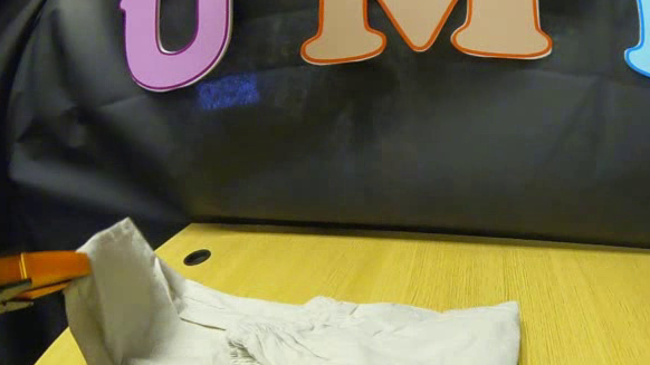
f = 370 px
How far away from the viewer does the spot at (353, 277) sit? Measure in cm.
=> 50.0cm.
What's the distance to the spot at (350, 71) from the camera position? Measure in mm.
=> 486mm.
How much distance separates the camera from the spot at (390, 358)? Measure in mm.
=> 296mm.
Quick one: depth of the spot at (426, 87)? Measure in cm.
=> 46.8cm.
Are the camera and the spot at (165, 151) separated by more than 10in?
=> Yep.
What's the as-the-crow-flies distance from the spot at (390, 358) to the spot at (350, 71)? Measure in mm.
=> 410mm.
